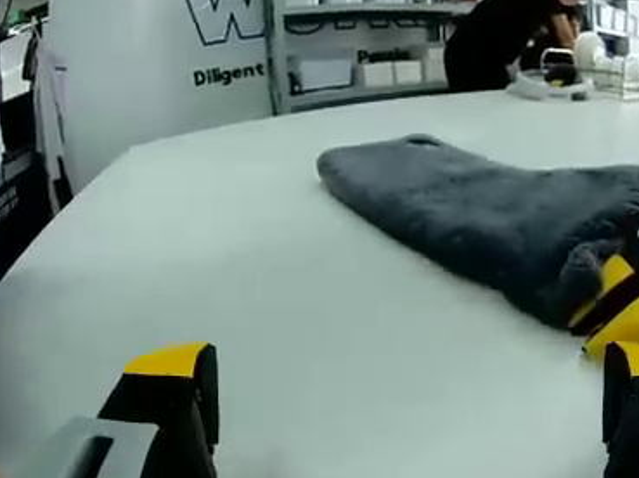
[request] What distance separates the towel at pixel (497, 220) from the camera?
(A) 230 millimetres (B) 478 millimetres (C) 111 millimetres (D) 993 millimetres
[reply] A
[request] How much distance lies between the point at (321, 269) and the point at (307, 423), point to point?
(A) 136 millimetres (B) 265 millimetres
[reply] A
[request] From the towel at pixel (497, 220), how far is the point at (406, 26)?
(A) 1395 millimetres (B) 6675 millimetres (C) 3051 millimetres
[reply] C
